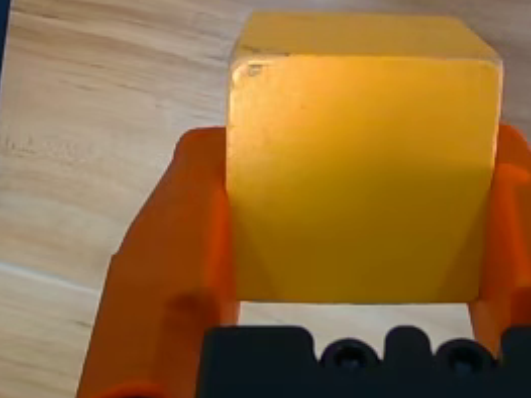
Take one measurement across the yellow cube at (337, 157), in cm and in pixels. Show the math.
True size ~ 4.1 cm
Edges: (226, 154), (492, 163)
Size in the image = sqrt((492 - 226)**2 + (163 - 154)**2) = 266 px
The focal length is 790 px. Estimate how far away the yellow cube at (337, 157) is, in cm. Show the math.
Distance from the camera = focal length * true size / size in the image = 790 * 4.1 / 266 = 12.2 cm
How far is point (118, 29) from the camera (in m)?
0.27
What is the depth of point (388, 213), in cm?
12.5
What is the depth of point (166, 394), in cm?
8.9
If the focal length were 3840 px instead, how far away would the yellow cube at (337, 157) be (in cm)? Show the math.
Distance from the camera = focal length * true size / size in the image = 3840 * 4.1 / 266 = 59.2 cm
